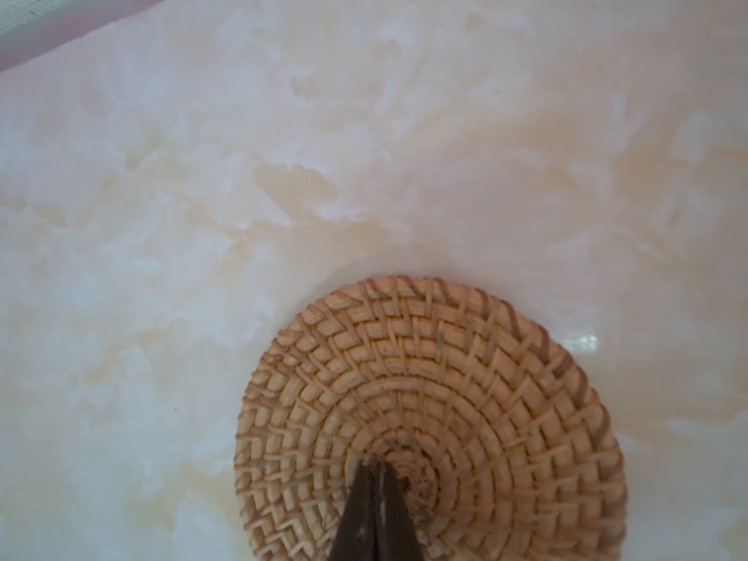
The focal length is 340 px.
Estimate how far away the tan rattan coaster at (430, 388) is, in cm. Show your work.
Physical size ≈ 10.5 cm
Opposite edges: (236, 441), (616, 441)
Size in the image = 616 - 236 = 380 px
Distance from the camera = focal length * physical size / size in the image = 340 * 10.5 / 380 = 9.4 cm
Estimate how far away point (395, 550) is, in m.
0.062
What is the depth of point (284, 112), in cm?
11.0
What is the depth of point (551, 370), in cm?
8.5
